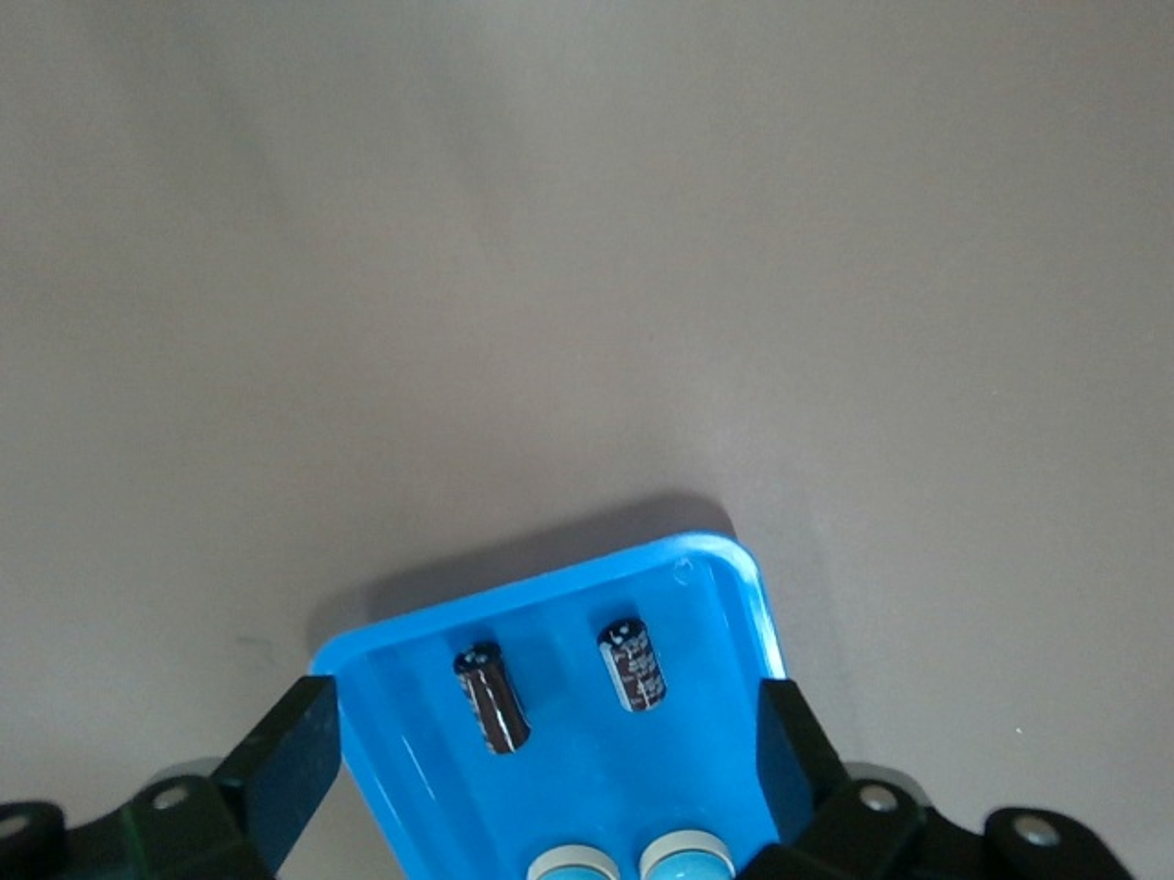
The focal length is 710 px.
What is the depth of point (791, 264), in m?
0.370
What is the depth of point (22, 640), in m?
0.419
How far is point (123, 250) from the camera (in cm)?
35.4
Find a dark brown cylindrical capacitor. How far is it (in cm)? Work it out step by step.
Position in the image: (479, 668)
Edges: (471, 646), (515, 749)
Apparent size = sqrt((515 - 471)^2 + (749 - 646)^2) = 112 px
Actual size: about 6.6 cm
Distance from the camera = focal length * actual size / apparent size = 710 * 6.6 / 112 = 41.8 cm
